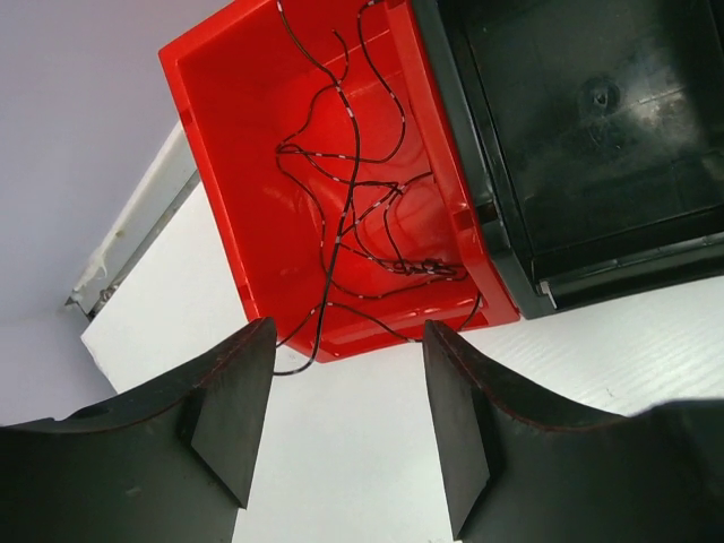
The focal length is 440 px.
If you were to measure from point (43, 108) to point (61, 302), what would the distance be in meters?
0.249

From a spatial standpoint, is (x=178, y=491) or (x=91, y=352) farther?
(x=91, y=352)

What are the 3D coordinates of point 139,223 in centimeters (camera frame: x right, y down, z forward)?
(-19.1, -4.6, 37.3)

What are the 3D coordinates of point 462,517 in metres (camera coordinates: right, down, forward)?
(0.021, 0.051, 0.093)

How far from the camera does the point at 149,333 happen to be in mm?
369

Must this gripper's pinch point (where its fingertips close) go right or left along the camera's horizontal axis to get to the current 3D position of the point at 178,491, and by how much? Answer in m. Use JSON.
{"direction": "left", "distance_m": 0.026}

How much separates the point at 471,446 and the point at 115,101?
0.294 meters

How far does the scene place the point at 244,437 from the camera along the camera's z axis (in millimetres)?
113

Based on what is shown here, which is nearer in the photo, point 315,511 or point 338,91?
point 338,91

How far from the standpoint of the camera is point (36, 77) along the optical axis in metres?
0.228

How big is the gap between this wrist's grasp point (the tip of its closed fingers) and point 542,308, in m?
0.098

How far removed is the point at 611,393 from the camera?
234 mm

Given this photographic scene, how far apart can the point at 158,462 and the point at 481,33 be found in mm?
238

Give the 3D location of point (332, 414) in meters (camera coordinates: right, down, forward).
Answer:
(-0.023, 0.095, 0.309)

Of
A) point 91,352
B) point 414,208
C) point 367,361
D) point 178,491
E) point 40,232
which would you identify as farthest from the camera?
point 91,352

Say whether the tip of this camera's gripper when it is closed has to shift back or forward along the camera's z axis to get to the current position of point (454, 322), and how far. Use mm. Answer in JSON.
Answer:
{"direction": "forward", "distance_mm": 71}

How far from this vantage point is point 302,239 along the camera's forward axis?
10.38 inches

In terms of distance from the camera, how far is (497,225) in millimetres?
166

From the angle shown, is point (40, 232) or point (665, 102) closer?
point (665, 102)

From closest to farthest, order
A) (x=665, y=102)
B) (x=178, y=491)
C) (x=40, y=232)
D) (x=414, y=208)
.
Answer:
(x=178, y=491)
(x=665, y=102)
(x=414, y=208)
(x=40, y=232)

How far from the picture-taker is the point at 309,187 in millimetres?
277

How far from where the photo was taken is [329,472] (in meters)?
0.319

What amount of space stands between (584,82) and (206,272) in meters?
0.271

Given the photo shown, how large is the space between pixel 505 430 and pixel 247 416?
0.073m

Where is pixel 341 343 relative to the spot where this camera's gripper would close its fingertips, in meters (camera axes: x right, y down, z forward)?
(-0.008, 0.020, 0.099)

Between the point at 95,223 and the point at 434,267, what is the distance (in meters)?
0.289

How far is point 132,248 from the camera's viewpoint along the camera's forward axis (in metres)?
0.384
